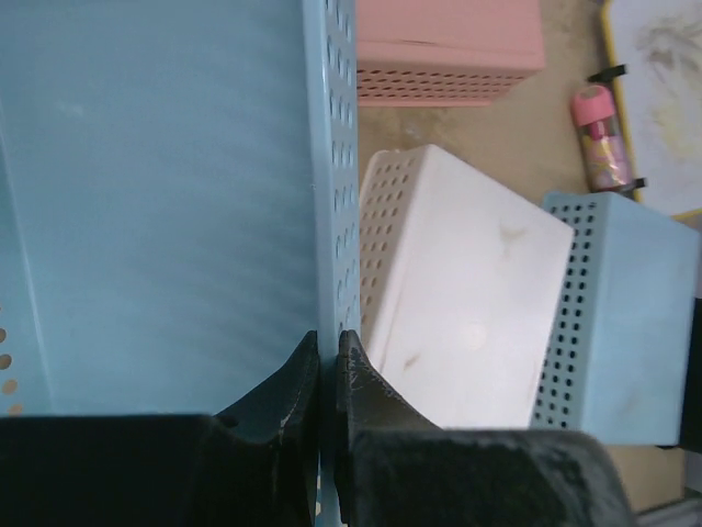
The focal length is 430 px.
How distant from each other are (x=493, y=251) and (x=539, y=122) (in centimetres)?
24.3

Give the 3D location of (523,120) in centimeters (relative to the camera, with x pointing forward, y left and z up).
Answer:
(50.1, -19.8, 17.4)

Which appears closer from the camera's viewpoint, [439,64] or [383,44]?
[383,44]

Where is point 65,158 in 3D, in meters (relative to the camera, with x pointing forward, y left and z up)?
(0.193, 0.133, 0.050)

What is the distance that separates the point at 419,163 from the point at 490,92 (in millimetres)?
165

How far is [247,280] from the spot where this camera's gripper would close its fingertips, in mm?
60

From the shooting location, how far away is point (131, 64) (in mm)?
180

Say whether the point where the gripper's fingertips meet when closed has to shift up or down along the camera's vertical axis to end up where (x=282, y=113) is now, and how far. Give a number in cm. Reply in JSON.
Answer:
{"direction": "up", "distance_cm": 8.7}

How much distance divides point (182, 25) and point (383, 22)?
186 millimetres

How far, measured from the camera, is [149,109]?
0.18 metres

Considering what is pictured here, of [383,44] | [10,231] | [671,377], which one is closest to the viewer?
[10,231]

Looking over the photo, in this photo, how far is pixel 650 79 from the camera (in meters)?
0.54

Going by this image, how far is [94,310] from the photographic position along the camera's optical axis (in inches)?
8.06

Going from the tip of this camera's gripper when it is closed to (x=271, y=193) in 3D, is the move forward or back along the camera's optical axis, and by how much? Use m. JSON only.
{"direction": "forward", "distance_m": 0.032}

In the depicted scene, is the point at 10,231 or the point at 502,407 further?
the point at 502,407

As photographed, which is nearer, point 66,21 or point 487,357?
point 66,21

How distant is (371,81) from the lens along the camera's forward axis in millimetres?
353

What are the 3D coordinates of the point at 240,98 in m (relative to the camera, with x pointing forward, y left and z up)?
(0.176, 0.048, 0.070)

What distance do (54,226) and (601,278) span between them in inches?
18.41

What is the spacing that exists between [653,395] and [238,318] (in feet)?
1.65

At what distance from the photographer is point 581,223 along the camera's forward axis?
1.543 feet

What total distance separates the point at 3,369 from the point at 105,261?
0.235 feet

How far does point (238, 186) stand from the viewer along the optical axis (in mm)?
182

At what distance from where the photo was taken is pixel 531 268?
1.268 ft

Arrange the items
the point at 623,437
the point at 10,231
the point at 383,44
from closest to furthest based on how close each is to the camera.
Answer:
1. the point at 10,231
2. the point at 383,44
3. the point at 623,437

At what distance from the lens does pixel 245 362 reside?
0.20 meters

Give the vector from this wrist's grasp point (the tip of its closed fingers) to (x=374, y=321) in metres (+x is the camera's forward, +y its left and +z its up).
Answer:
(0.169, -0.022, -0.015)
